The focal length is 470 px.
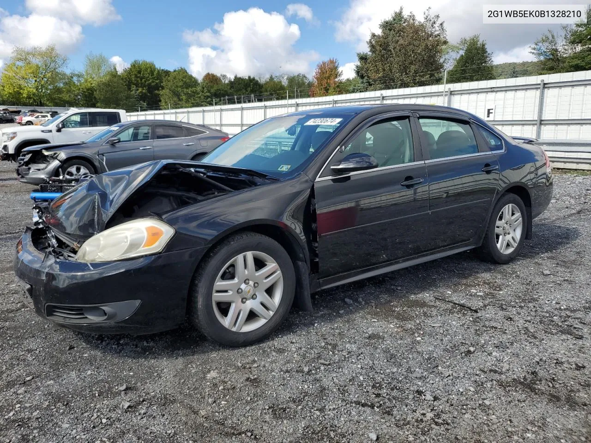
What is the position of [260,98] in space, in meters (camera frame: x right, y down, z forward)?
(-2.74, -9.57, 36.38)

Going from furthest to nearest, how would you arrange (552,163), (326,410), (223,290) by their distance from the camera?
(552,163) → (223,290) → (326,410)

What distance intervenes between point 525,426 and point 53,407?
2312mm

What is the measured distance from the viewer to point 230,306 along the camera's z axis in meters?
2.97

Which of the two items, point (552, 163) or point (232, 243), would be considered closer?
point (232, 243)

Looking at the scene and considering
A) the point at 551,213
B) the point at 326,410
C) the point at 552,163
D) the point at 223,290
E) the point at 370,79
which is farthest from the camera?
the point at 370,79

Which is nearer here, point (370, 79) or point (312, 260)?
point (312, 260)

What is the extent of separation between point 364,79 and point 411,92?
93.6 feet

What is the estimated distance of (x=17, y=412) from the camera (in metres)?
2.33

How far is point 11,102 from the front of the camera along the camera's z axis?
77.4 metres

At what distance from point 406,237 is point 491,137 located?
5.46 ft

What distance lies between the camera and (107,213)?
2990 mm

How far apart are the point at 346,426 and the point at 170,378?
3.45 feet

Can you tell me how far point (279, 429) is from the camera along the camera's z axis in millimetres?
2213

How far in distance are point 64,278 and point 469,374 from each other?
7.74ft

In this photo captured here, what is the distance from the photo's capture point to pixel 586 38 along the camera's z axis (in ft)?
102

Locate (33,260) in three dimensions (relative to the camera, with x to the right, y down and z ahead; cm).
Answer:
(-162, 24, 290)

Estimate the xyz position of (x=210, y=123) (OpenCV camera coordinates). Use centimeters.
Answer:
(-523, -605, 2895)

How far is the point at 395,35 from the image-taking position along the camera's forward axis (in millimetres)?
41719

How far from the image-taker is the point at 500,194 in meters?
4.54

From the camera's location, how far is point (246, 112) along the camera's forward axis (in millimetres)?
25344

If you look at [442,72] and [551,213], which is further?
[442,72]

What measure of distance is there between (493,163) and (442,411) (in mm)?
2889
